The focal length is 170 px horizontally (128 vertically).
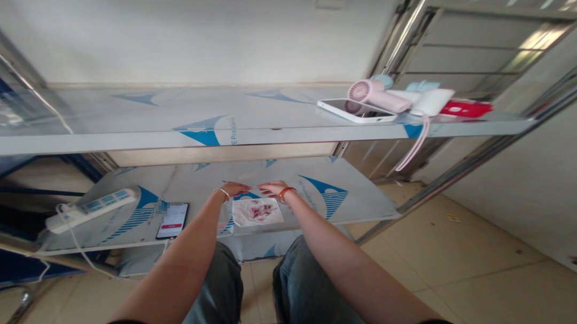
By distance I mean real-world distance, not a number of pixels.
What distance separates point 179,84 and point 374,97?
60.2 cm

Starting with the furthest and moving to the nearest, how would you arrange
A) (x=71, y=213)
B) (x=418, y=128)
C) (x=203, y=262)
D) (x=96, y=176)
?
(x=96, y=176) → (x=71, y=213) → (x=418, y=128) → (x=203, y=262)

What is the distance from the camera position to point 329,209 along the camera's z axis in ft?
2.12

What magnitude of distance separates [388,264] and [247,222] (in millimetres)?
864

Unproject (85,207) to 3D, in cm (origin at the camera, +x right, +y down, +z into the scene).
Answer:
(-67.6, 20.0, 45.1)

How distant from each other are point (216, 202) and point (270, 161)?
0.56 meters

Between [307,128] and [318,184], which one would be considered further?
[318,184]

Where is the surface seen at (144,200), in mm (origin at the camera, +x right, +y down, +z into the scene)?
(-546, 196, 553)

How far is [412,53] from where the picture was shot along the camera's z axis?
0.83m

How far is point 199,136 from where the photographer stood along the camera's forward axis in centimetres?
22.6

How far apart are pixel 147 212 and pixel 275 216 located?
0.46 metres

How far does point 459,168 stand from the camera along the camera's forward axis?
1.694ft

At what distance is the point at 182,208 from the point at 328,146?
86.4 cm

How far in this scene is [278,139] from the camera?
26.8 centimetres

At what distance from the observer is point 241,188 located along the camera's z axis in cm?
46.6

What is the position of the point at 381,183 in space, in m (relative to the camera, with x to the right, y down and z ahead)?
(0.744, 0.238, 1.559)

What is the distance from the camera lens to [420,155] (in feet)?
5.05

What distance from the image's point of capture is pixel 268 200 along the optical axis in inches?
25.50

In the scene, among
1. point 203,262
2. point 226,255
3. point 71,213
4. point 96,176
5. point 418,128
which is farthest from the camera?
point 96,176

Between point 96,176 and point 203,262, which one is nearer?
point 203,262

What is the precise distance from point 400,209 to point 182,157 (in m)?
0.95

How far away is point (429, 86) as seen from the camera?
1.327 ft

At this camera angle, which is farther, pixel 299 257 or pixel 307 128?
pixel 299 257
